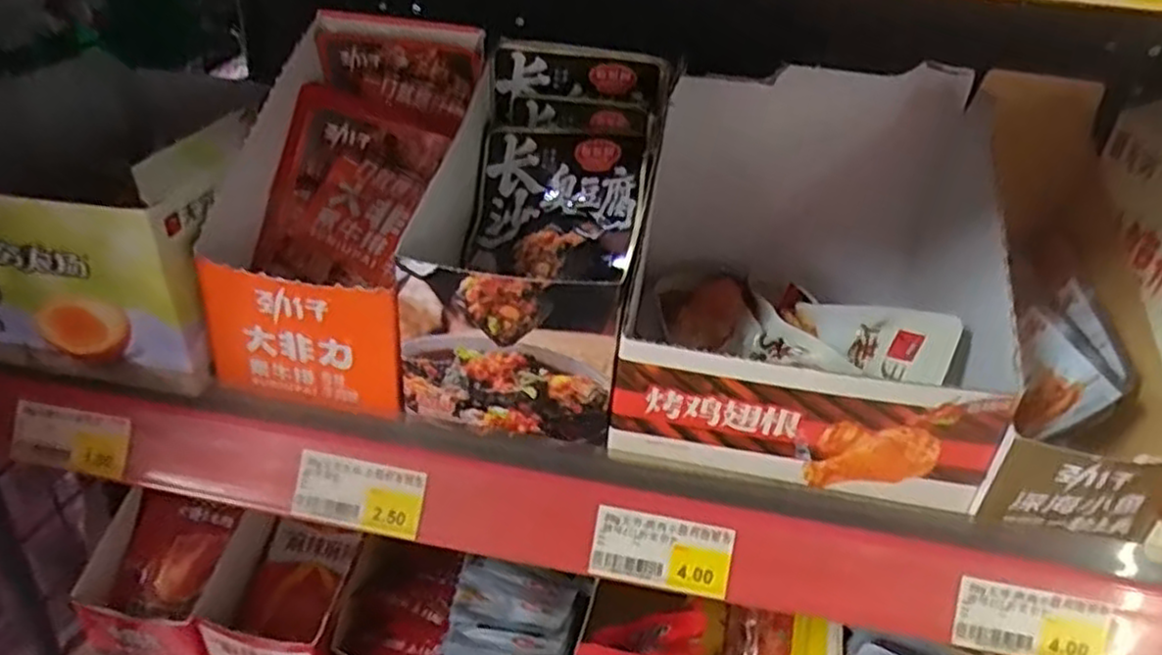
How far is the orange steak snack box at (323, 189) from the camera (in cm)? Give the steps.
Opposite edges: (374, 15), (280, 398)
Actual size ≈ 19.6 cm
Size in pixels = √((374 - 280)² + (398 - 15)²) = 394 px
Focal length ≈ 750 px
Distance from the camera = focal length × actual size / size in pixels = 750 × 19.6 / 394 = 37.3 cm
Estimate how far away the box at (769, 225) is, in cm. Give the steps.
Opposite edges: (813, 70), (813, 487)
Actual size ≈ 20.7 cm
Size in pixels = 487 - 70 = 417 px
Distance from the camera = focal length × actual size / size in pixels = 750 × 20.7 / 417 = 37.2 cm
